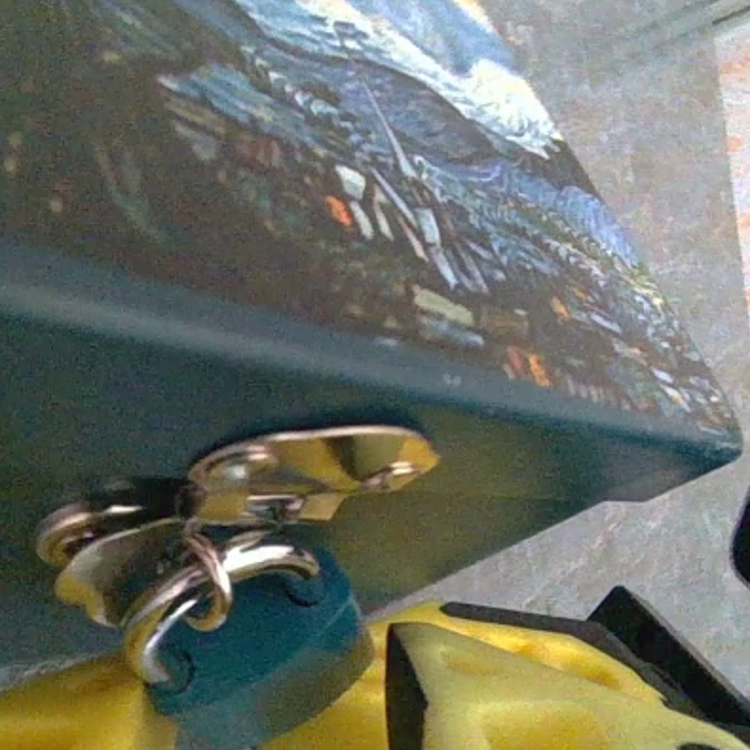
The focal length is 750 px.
(1) Width across the small teal padlock near column 243, row 682, please.
Solution: 2.4 centimeters
(2) Estimate the distance from the camera to the small teal padlock near column 243, row 682.
Solution: 7.4 centimeters
